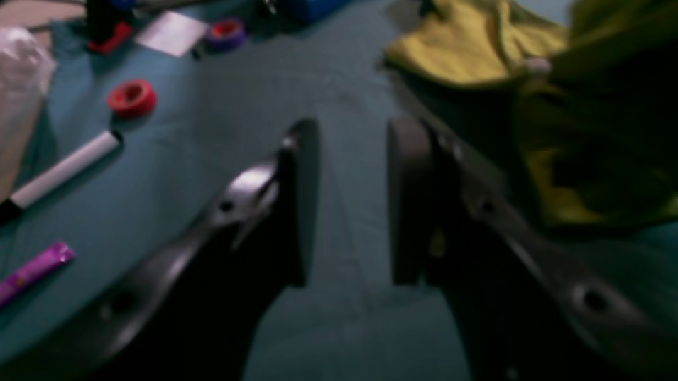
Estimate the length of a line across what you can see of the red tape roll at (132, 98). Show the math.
True size ≈ 4.7 cm
Opposite edges: (113, 111), (152, 87)
Size in pixels = sqrt((152 - 113)^2 + (111 - 87)^2) = 46 px
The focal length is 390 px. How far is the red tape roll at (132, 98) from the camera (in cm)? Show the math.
Depth = focal length * true size / size in pixels = 390 * 4.7 / 46 = 39.8 cm
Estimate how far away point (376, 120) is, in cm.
37.2
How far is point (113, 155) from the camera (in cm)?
38.4
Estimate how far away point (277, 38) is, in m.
0.481
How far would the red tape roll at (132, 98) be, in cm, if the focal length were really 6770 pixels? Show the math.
Depth = focal length * true size / size in pixels = 6770 * 4.7 / 46 = 691.7 cm
